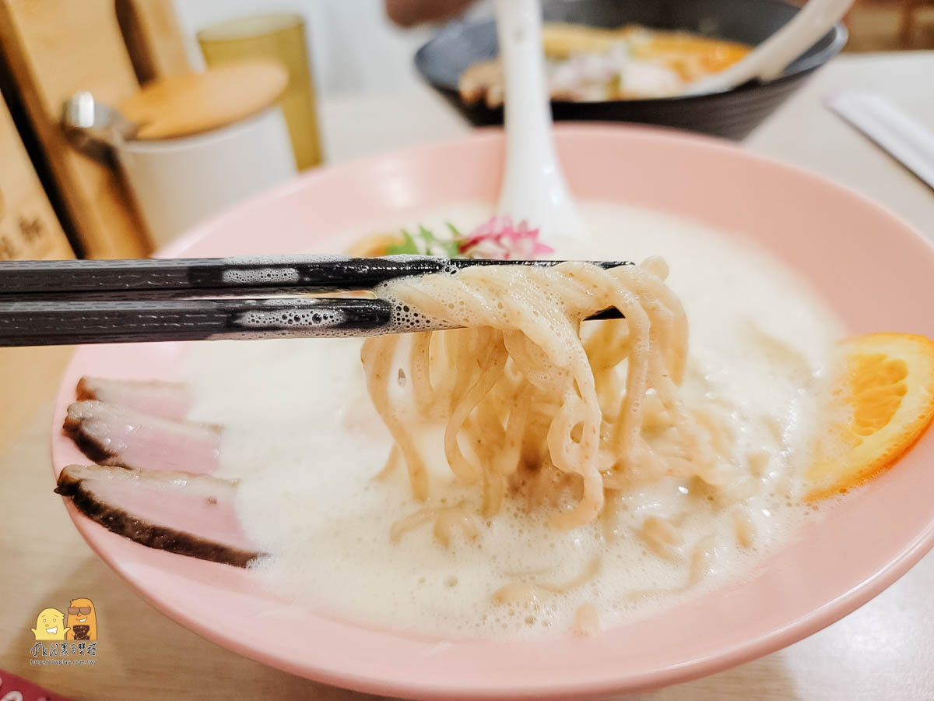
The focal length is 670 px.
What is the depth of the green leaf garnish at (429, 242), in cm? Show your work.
Endpoints: (386, 247), (459, 251)
Physical size ~ 3.0 cm
Apparent size = sqrt((459 - 386)**2 + (251 - 247)**2) = 73 px
Depth = focal length * physical size / apparent size = 670 * 3.0 / 73 = 27.5 cm
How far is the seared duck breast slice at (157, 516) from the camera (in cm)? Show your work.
Endpoints: (55, 490), (245, 531)
Physical size ~ 5.2 cm
Apparent size = sqrt((245 - 55)**2 + (531 - 490)**2) = 194 px
Depth = focal length * physical size / apparent size = 670 * 5.2 / 194 = 18.0 cm
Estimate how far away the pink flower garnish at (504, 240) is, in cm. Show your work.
Endpoints: (456, 244), (553, 247)
Physical size ~ 4.0 cm
Apparent size = sqrt((553 - 456)**2 + (247 - 244)**2) = 97 px
Depth = focal length * physical size / apparent size = 670 * 4.0 / 97 = 27.6 cm
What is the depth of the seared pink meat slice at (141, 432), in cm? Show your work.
Endpoints: (63, 424), (219, 459)
Physical size ~ 4.7 cm
Apparent size = sqrt((219 - 63)**2 + (459 - 424)**2) = 160 px
Depth = focal length * physical size / apparent size = 670 * 4.7 / 160 = 19.7 cm
